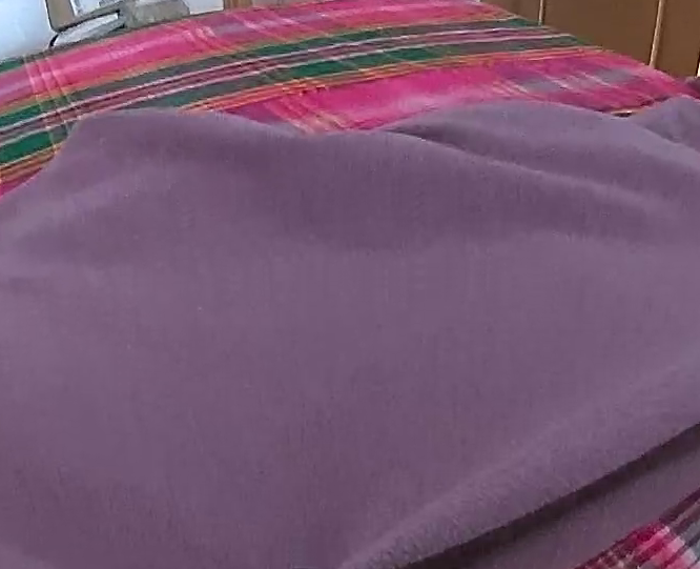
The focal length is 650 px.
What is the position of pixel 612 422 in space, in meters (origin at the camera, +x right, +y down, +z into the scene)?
(0.066, 0.032, 0.149)

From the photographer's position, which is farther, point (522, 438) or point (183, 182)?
point (183, 182)

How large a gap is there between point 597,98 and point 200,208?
0.309 m

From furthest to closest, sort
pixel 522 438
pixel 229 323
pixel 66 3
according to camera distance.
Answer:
1. pixel 66 3
2. pixel 229 323
3. pixel 522 438

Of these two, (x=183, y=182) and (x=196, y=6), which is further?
(x=196, y=6)

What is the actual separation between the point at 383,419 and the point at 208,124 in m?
0.131

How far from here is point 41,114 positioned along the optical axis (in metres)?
0.407

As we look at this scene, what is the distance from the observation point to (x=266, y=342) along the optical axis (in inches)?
6.53

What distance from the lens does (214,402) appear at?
15.1 cm

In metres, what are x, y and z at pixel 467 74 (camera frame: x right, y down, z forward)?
(0.080, -0.148, 0.427)

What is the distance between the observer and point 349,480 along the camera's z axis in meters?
0.135

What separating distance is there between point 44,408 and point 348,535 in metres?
0.082

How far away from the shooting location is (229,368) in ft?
0.523

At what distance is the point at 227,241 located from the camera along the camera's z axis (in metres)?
0.194

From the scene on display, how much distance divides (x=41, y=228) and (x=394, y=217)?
0.392 ft

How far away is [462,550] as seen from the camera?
12.6 cm

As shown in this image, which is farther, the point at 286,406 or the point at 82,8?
the point at 82,8

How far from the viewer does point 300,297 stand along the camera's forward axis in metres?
0.179

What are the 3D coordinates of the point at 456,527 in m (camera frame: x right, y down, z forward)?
(0.022, 0.048, 0.122)

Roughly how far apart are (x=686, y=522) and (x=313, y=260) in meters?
0.127

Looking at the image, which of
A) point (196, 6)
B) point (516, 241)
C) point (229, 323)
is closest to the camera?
point (229, 323)

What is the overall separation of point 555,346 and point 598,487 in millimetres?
43

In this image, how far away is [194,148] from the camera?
219 mm
